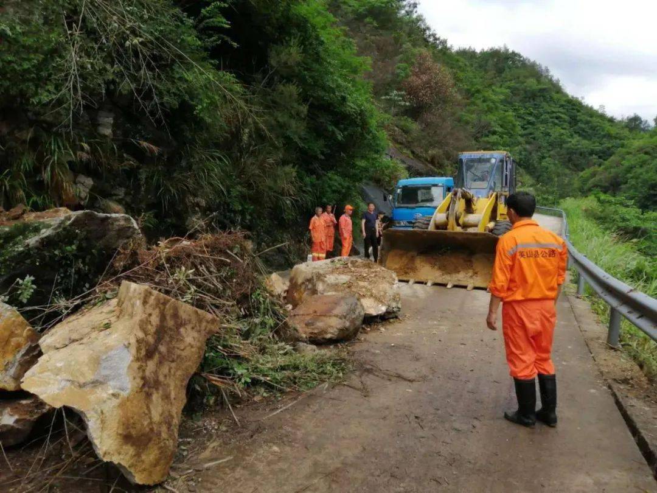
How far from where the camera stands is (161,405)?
293cm

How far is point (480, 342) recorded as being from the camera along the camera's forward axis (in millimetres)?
5840

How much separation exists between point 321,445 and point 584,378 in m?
2.85

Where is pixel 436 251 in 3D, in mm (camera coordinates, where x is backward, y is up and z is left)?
(-10023, -106, -2219)

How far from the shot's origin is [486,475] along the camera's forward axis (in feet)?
9.72

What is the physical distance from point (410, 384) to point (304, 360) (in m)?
1.01

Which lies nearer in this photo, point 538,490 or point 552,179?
point 538,490

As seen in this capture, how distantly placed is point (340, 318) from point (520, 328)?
2399 millimetres

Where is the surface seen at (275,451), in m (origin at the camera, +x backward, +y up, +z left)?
(-3.22, -1.35, 0.35)

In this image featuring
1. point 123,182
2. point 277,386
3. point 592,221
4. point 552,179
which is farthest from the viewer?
point 552,179

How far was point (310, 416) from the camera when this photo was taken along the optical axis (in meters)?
3.77

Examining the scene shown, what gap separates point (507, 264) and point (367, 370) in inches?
72.5

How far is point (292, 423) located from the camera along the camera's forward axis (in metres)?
3.63

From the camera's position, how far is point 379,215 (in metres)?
16.2

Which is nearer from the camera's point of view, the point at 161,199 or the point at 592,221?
the point at 161,199

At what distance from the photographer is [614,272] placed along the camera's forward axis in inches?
396

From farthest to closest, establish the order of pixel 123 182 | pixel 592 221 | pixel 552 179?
1. pixel 552 179
2. pixel 592 221
3. pixel 123 182

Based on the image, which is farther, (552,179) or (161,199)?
(552,179)

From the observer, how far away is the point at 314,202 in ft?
43.5

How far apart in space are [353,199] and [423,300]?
693cm

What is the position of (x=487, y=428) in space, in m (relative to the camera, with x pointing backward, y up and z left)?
(-3.61, -1.35, -1.18)

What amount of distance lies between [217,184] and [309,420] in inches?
244

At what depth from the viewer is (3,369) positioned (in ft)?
10.6
